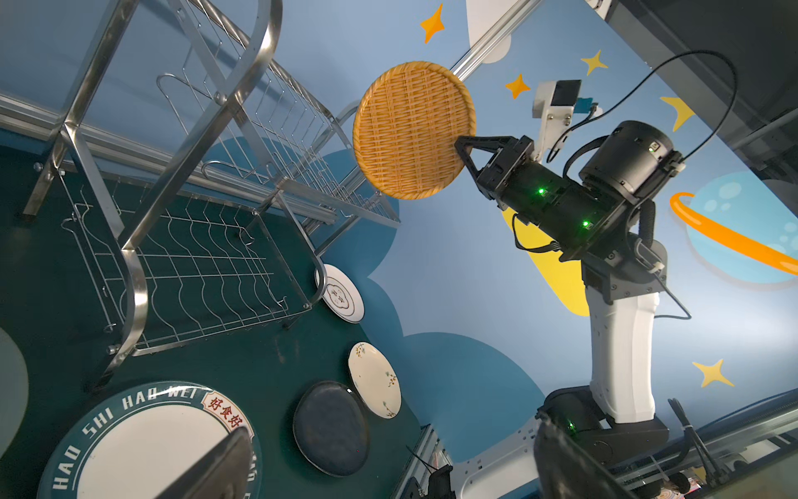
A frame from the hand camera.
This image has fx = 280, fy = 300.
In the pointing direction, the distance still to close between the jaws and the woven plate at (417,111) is 39.3 centimeters.
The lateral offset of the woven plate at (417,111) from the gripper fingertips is 4.0 centimeters to the right.
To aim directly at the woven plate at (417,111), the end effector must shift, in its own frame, up.
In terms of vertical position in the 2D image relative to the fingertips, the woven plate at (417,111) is further up.
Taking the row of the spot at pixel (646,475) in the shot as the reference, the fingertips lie above it.
